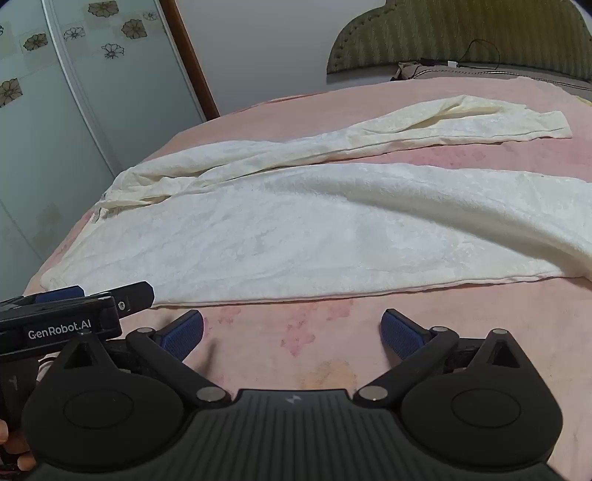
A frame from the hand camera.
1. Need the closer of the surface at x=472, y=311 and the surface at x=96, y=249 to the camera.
the surface at x=472, y=311
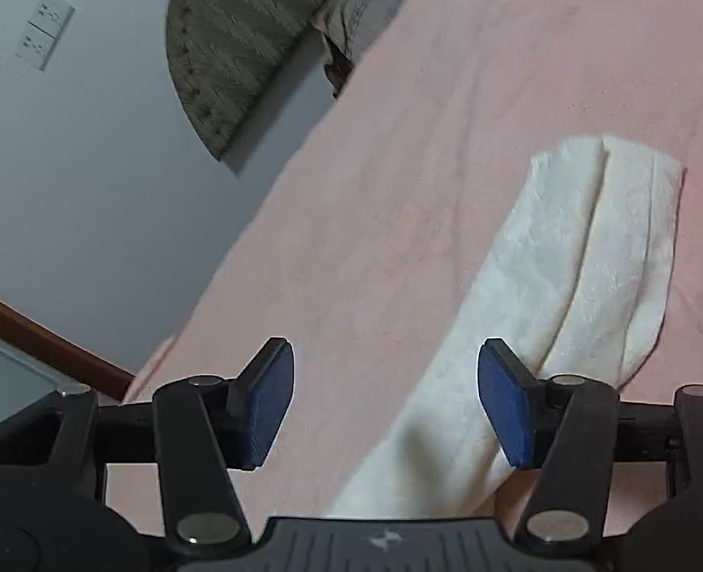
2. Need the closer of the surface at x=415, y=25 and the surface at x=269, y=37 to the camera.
the surface at x=415, y=25
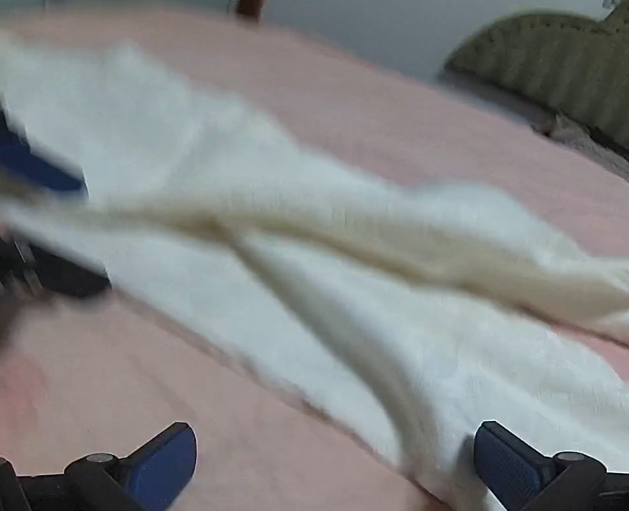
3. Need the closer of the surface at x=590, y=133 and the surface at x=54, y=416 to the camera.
the surface at x=54, y=416
